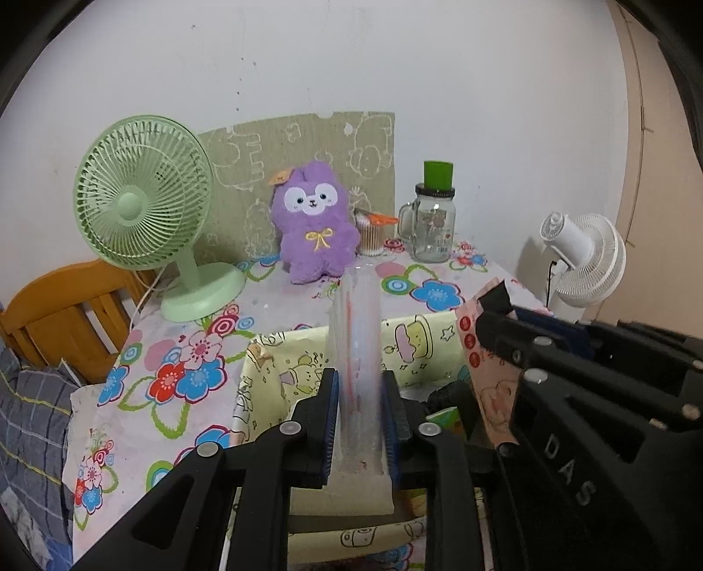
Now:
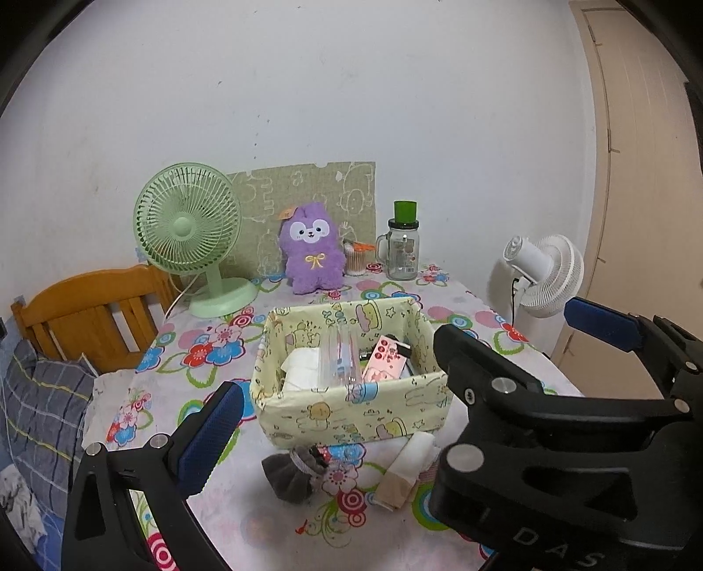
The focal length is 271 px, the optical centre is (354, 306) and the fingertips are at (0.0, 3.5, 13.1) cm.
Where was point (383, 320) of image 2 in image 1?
[435, 345]
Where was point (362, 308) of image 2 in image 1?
[406, 330]
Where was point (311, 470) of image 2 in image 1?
out of view
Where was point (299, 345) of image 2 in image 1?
[304, 387]
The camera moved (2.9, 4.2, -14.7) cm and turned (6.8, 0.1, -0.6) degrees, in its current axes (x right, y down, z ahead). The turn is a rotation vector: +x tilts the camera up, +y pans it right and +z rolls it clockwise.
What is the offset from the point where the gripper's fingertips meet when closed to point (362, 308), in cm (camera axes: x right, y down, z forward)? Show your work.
In image 1: (406, 330)
Lens distortion: small
Without the rotation = (406, 330) rotated by (-6.8, -0.1, 0.6) degrees = (406, 363)
Shift in y = 363 − 308 = 55 px
Pixels from centre = 363 − 306 = 57 px
Depth = (focal length × move down − pixels from centre × move ahead) ÷ shift = (271 × 4.2 − 57 × (-14.7)) ÷ 55 = (1138.2 − (-837.9)) ÷ 55 = 1976.1 ÷ 55 = 35.9 cm
Right of the camera = (x − centre x) × depth ÷ focal length = (362 − 354) × 35.9 ÷ 271 = 1.1 cm
Down from the camera = (y − centre y) × depth ÷ focal length = (308 − 306) × 35.9 ÷ 271 = 0.3 cm
Offset = (right, down, depth) − fingertips = (1.1, 0.3, 35.9) − (0.0, 3.5, 13.1) = (1.1, -3.2, 22.8) cm
Is that point where the fingertips would close? no
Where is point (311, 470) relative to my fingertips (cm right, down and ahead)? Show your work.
In image 1: out of view, so can't triangulate
Depth ≈ 21.1 cm
Right of the camera ≈ -3.9 cm
Down from the camera ≈ 14.8 cm
Offset = (right, down, depth) − fingertips = (-3.9, 14.8, 21.1) − (0.0, 3.5, 13.1) = (-3.9, 11.3, 8.0) cm
Is that point where the fingertips would close? no
